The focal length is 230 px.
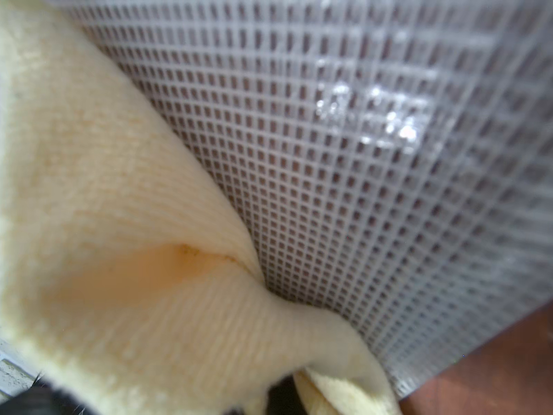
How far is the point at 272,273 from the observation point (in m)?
0.085

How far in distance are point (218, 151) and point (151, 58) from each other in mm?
26

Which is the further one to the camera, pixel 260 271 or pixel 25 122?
pixel 260 271

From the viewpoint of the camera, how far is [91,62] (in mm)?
57

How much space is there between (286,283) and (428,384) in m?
0.049

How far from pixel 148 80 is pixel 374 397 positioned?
0.399ft

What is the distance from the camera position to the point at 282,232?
0.072 metres

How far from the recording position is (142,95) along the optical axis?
2.45 inches

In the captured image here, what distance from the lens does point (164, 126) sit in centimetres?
6.5

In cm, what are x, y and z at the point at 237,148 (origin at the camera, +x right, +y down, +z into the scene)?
(-1.1, -1.5, 6.2)

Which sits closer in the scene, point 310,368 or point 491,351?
point 491,351

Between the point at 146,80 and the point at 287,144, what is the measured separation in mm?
41

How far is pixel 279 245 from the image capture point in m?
0.076

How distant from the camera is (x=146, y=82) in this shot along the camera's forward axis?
0.060 meters

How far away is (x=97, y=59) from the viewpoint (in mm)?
58

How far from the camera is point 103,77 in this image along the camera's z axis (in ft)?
0.190

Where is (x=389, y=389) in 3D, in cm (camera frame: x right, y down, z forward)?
(3.9, 6.0, 8.5)

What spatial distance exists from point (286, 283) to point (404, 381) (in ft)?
0.152

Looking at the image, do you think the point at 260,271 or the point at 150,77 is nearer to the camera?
the point at 150,77

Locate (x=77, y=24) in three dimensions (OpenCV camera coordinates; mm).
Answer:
(-52, -44, 56)
